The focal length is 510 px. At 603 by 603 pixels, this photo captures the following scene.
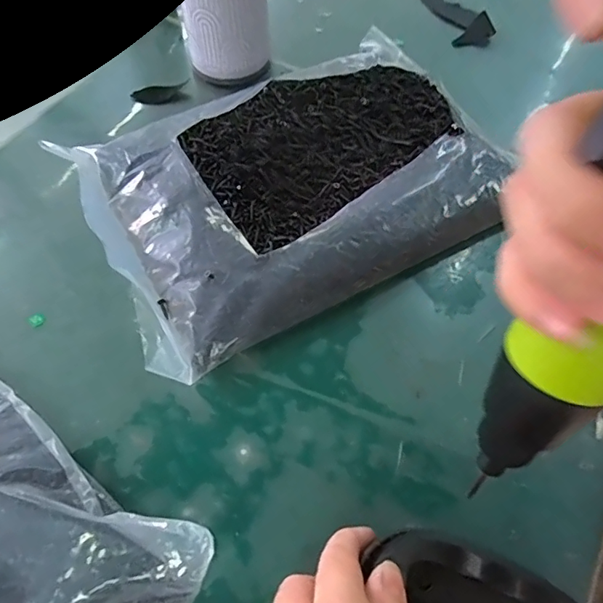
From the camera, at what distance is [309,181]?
36.9cm

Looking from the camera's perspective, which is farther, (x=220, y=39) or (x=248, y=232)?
(x=220, y=39)

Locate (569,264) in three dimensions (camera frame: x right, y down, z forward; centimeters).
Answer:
(7.0, -1.0, 13.2)

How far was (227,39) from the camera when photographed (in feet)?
1.346

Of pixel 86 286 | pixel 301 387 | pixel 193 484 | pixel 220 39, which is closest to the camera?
pixel 193 484

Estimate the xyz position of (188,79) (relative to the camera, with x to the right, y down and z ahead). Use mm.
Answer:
(-100, -197, 451)

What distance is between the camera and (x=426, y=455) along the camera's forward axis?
297 millimetres

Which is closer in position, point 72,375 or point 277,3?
point 72,375

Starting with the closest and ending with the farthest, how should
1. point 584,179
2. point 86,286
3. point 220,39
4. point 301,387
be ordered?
1. point 584,179
2. point 301,387
3. point 86,286
4. point 220,39

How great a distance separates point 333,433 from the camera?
11.91 inches

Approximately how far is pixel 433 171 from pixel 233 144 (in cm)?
14.7

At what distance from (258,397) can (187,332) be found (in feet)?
0.195

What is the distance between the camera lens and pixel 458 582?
23.1 cm

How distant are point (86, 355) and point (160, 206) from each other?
0.363 ft

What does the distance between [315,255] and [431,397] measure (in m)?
0.115

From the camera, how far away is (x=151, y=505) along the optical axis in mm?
282

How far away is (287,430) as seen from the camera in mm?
304

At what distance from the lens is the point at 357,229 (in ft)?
1.110

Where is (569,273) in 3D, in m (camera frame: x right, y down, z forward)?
(0.070, -0.007, 0.133)

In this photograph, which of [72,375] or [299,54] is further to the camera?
[299,54]

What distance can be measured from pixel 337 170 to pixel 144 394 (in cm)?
20.7

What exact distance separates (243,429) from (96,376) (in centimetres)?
9.9

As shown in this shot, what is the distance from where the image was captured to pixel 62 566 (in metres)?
0.238
